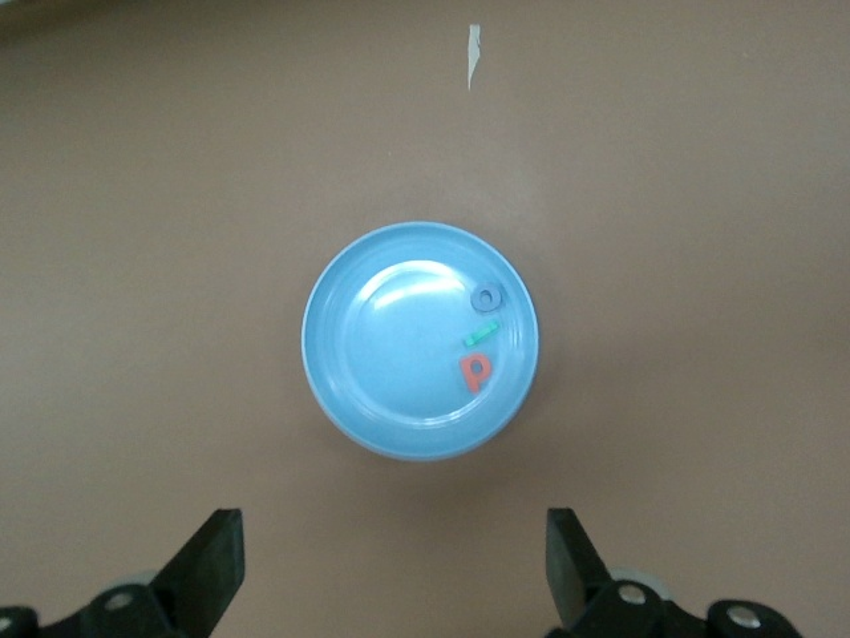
Prompt: How far left or right of the fingertips is the blue plate seen at (372, 359) (centimeters)?
Response: 3.9 cm left

Prompt: would 60 cm of forward travel leave the gripper short of the blue plate seen at (372, 359)
Response: no

Prompt: What distance along the pointing axis separates the jaws from the pink letter seen at (473, 371) (centimeters)?
Response: 28.4 cm

Prompt: Left or right of the gripper: the pink letter seen at (473, 371)?
Response: right

